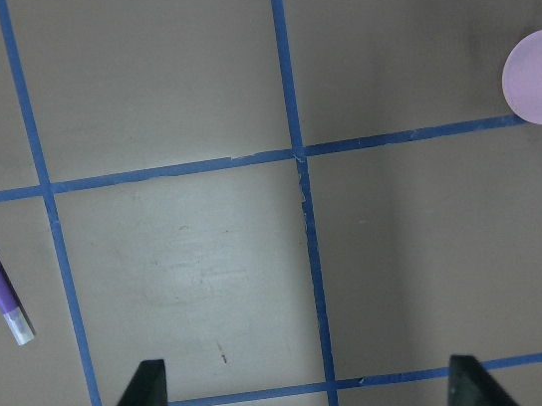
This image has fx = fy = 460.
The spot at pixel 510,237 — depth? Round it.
44 centimetres or so.

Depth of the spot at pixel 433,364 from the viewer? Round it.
I'd say 46 centimetres.

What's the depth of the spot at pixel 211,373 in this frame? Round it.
The camera is 47 centimetres from the spot at pixel 211,373.

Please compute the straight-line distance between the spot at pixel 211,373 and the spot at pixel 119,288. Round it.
~13 centimetres

